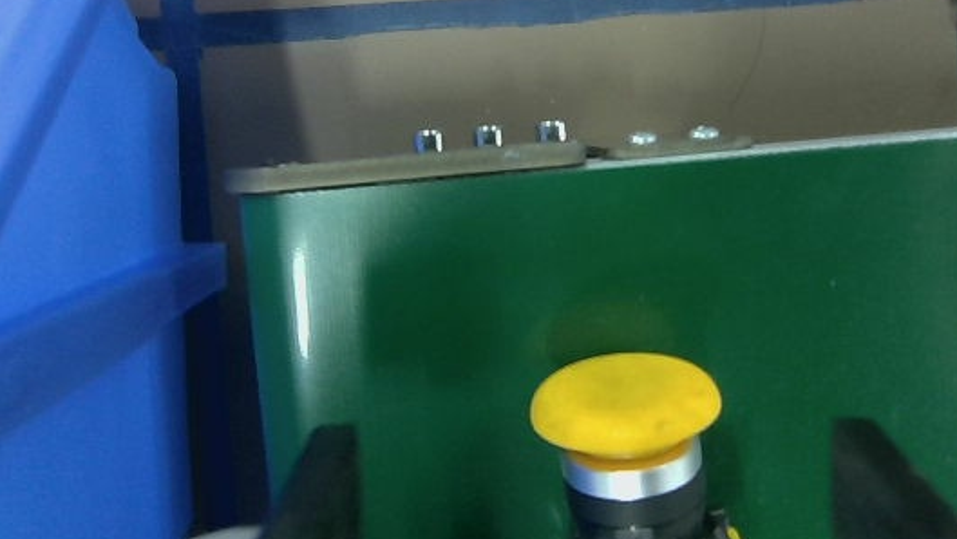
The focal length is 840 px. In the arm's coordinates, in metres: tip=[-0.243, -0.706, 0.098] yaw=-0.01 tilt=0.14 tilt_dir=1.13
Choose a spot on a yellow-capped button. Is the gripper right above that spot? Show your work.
Yellow-capped button: at (630, 404)
Going straight down, the gripper lands at: (580, 426)
Gap right in the picture ≈ 0.011 m
Gap up in the picture ≈ 0.004 m
Picture right, in the arm's axes = (cos(yaw), sin(yaw)) = (cos(-0.01), sin(-0.01)) = (1.000, -0.010)
Picture up, in the arm's axes = (-sin(yaw), cos(yaw)) = (0.010, 1.000)
Move = gap right × picture right + gap up × picture up = 0.011 × (1.000, -0.010) + 0.004 × (0.010, 1.000) = (0.011, 0.004) m
New position = tip + move = (-0.243, -0.706) + (0.011, 0.004) = (-0.232, -0.702) m
Length of the move = √(0.011² + 0.004²) = 0.012 m
Lined up (within 0.02 m)? 0.012 < 0.02, so yes
